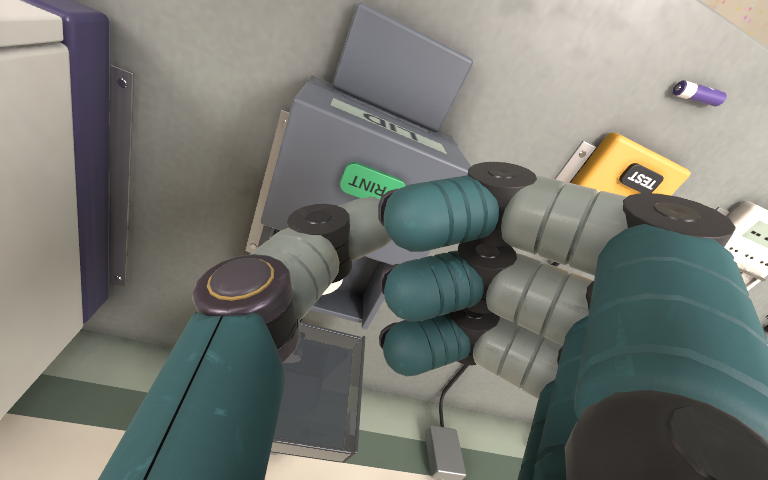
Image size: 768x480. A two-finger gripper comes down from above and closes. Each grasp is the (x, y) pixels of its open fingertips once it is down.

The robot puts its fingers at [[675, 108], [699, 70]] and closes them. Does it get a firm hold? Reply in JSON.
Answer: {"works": true}

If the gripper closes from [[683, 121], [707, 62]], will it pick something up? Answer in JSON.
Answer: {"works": true}

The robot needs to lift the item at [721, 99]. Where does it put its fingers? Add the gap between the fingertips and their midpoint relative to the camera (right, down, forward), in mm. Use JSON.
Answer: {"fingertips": [[683, 111], [708, 72]], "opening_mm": 37, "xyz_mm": [310, -147, 343]}

